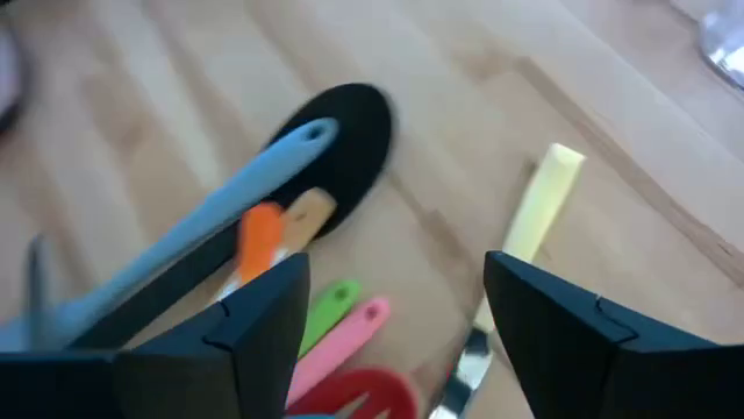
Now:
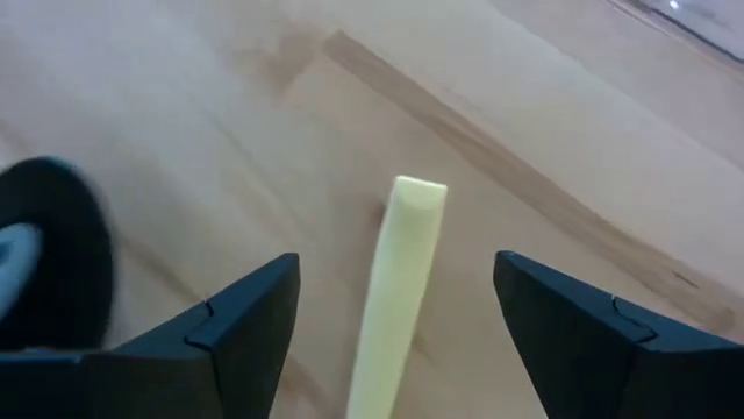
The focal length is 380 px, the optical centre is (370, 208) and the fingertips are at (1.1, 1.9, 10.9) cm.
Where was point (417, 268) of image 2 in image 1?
[553, 200]
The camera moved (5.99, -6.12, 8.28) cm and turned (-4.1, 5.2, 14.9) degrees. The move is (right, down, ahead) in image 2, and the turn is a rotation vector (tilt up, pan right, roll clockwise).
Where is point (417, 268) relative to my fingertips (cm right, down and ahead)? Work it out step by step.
In image 1: (553, 200)
Lens distortion: small
With the camera's turn undone = (553, 200) rotated by (4.1, -5.2, -14.9) degrees = (503, 133)
Disparity in y = 133 - 268 = -135 px
Pixels from centre = 133 - 208 = -75 px
Depth = (focal length × move down - pixels from centre × move ahead) / disparity = (380 × (-6.12) - (-75) × 8.28) / (-135) = (-2325.6 - (-621)) / (-135) = -1704.6 / (-135) = 12.6 cm
Right of the camera = (x - centre x) × depth / focal length = (417 - 370) × 12.6 / 380 = 1.6 cm
Down from the camera = (y - centre y) × depth / focal length = (268 - 208) × 12.6 / 380 = 2.0 cm
From the fingertips = (right, down, depth) - fingertips = (1.6, 2.0, 12.6) - (1.1, 1.9, 10.9) = (0.5, 0.1, 1.7) cm
Would closing now pinch that exact spot? no
